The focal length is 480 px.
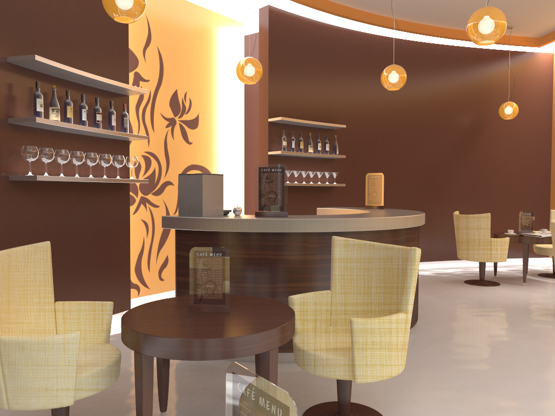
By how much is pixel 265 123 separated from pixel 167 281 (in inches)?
97.4

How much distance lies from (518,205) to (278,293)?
6.68 m

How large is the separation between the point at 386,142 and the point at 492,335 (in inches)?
162

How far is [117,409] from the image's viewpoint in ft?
9.37

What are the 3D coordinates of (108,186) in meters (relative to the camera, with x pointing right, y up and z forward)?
(-1.61, 0.21, 4.56)

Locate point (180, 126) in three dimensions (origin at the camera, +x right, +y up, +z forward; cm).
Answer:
(-127, 107, 628)

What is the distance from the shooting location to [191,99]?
642 cm

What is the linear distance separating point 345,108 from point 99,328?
221 inches

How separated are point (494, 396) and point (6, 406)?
9.03 feet

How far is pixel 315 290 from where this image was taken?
11.9 feet

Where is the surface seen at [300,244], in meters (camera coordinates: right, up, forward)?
(0.17, -0.27, 3.59)

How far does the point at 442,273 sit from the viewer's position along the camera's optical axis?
7659mm

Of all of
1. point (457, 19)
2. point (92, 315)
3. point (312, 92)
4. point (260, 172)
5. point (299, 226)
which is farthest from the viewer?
point (457, 19)

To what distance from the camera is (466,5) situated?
22.9ft

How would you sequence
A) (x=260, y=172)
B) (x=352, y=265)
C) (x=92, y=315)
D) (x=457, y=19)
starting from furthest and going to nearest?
1. (x=457, y=19)
2. (x=260, y=172)
3. (x=352, y=265)
4. (x=92, y=315)

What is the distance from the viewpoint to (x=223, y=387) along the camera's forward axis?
3194 millimetres

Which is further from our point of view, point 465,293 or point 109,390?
point 465,293

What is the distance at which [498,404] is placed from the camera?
2.94 m

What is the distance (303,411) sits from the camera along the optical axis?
284 cm

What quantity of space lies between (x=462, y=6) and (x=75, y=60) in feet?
18.1

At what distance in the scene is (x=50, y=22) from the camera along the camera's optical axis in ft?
12.8

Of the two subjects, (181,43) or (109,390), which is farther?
(181,43)

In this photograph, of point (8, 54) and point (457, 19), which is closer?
point (8, 54)
